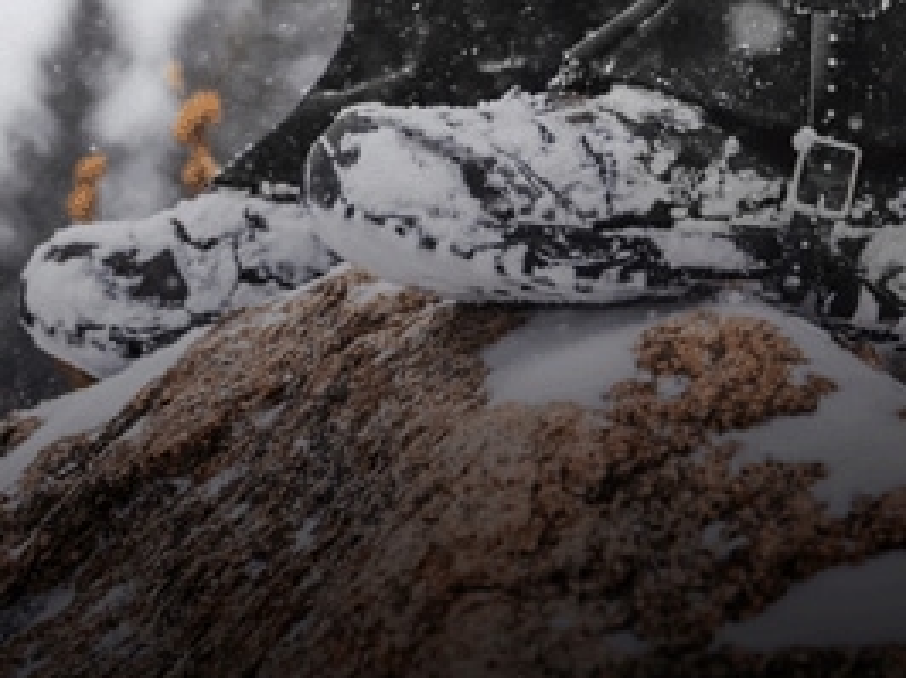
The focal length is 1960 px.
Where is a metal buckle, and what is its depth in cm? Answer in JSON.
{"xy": [822, 175], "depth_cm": 77.8}
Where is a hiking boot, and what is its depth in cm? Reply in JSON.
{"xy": [703, 223], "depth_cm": 77.8}
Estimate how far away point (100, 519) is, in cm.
84.1
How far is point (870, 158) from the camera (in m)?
0.785
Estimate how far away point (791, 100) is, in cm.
79.2
